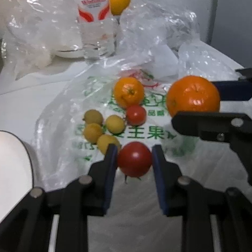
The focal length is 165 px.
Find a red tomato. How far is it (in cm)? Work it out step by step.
Position in the image: (135, 158)
Edges: (120, 170), (149, 148)
Apparent span = sqrt((149 - 120)^2 + (170 - 148)^2) = 36 px
True span: about 2.5 cm
Distance = focal length * true span / apparent span = 165 * 2.5 / 36 = 11.5 cm
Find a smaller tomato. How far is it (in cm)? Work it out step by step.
Position in the image: (136, 114)
Edges: (125, 114), (146, 116)
Apparent span = sqrt((146 - 125)^2 + (116 - 114)^2) = 21 px
True span: about 2.8 cm
Distance = focal length * true span / apparent span = 165 * 2.8 / 21 = 22.0 cm
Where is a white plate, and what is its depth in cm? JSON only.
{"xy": [0, 147], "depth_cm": 17.1}
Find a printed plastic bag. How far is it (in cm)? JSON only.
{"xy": [135, 134], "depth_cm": 21.4}
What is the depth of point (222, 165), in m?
0.169
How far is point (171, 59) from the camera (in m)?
0.254
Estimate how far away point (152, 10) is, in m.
0.236
